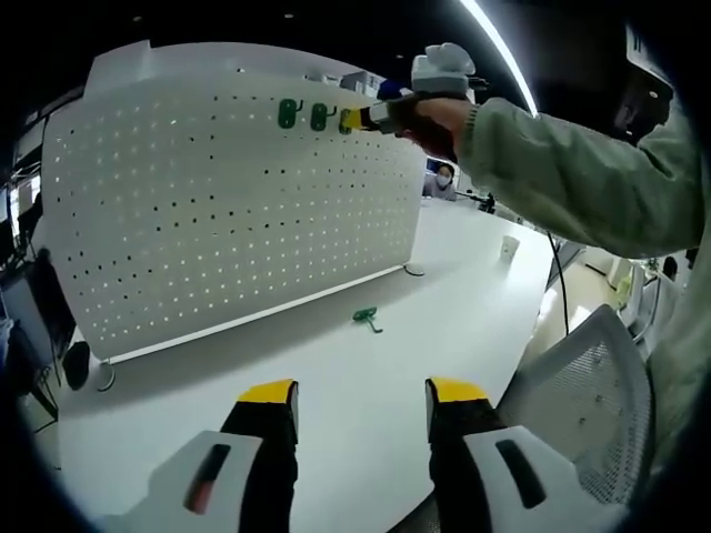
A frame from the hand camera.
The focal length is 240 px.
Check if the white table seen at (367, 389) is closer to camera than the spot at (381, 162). Yes
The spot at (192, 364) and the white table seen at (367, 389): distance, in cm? Roughly 24.3 cm in a straight line.
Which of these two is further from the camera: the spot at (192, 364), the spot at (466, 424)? Probably the spot at (192, 364).
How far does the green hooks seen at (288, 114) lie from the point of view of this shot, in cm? Close to 25.7 cm.
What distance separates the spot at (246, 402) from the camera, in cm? Looks like 7.7 cm.
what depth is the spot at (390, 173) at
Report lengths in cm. Estimated at 43.1 cm.
